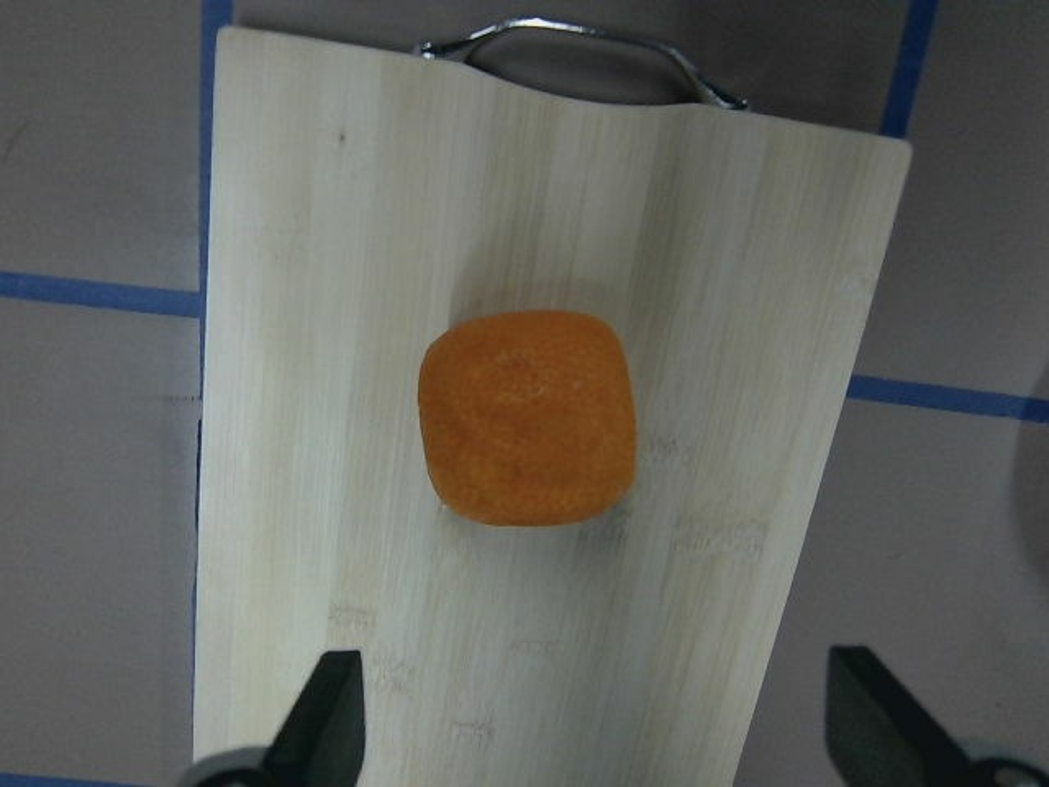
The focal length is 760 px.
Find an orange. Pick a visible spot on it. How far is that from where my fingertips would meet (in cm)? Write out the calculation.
Where the fingertips would meet: at (587, 668), depth ≈ 16.0 cm
Orange: at (526, 402), depth ≈ 19.8 cm
Forward = object depth - fingertip depth = 19.8 - 16.0 = 3.8 cm
Right of the fingertips ≈ -1.3 cm
Down from the fingertips ≈ -5.6 cm
Distance = √(forward² + right² + down²) = √(3.8² + (-1.3)² + (-5.6)²) = 6.9 cm
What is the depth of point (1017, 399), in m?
0.269
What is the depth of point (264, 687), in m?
0.286
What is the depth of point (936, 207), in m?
0.240
